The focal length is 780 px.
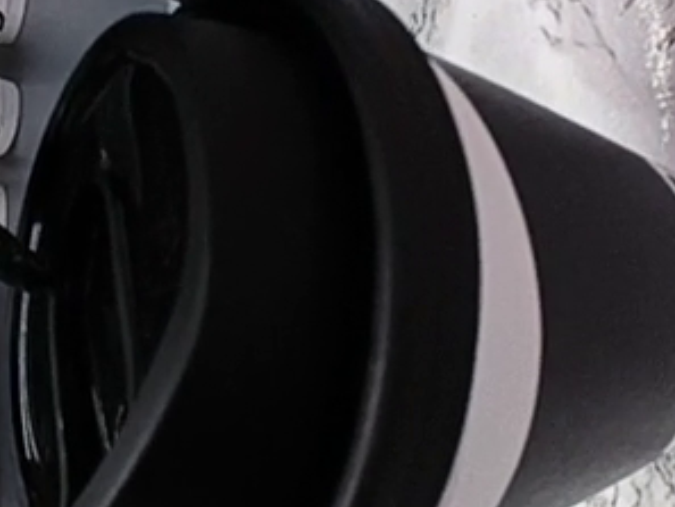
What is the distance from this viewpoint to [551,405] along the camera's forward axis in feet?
0.262

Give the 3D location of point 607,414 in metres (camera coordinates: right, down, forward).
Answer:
(0.034, 0.020, 0.094)

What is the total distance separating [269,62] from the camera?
0.074 meters

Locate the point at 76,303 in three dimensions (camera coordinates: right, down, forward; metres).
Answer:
(-0.034, 0.007, 0.097)

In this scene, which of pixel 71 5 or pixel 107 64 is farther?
pixel 71 5

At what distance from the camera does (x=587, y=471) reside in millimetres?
97

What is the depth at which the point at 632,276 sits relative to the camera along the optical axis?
97 millimetres

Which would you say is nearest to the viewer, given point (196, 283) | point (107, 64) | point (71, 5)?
point (196, 283)

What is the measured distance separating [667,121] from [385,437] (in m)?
0.130

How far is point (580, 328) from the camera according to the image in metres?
0.084

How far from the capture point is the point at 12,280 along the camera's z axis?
0.097 m

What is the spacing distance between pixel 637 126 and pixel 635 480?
79 mm

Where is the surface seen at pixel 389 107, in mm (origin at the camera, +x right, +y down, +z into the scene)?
(5, -12, 66)

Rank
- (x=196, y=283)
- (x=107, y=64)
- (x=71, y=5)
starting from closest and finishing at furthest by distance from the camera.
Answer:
(x=196, y=283) < (x=107, y=64) < (x=71, y=5)

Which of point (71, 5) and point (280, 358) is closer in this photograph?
point (280, 358)

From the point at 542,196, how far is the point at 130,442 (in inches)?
1.94

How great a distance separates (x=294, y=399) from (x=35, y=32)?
1.781ft

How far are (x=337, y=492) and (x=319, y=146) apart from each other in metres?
0.030

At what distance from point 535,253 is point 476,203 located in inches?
0.53

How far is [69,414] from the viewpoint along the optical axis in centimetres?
9.3

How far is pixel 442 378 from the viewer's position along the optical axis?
64mm

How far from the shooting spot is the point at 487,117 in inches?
3.28
